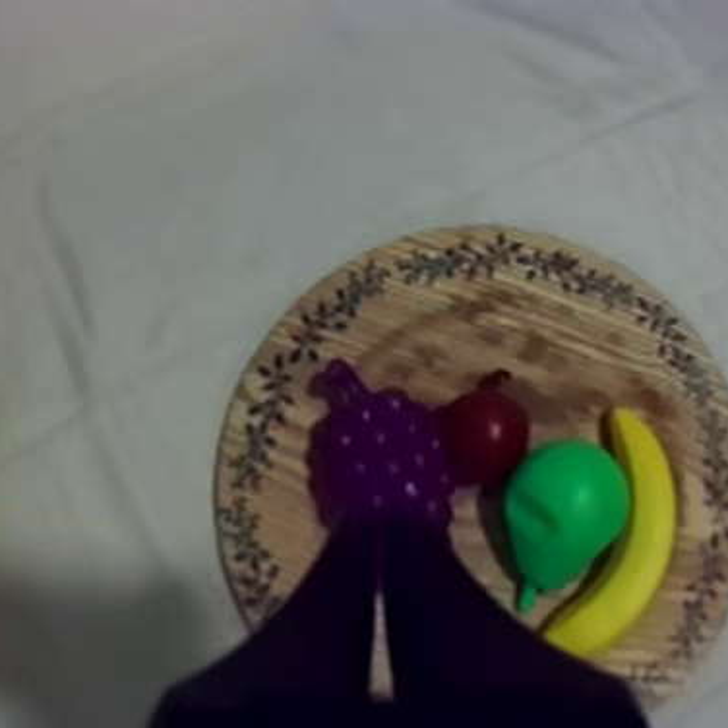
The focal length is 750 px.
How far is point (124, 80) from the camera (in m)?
0.50
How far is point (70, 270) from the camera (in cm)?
45.8
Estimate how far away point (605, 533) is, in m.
0.38
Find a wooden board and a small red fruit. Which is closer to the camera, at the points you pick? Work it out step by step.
Wooden board: pixel (463, 303), depth ≈ 45.7 cm
Small red fruit: pixel (481, 419), depth ≈ 39.6 cm
Compare the depths: 39.6 < 45.7
Answer: small red fruit
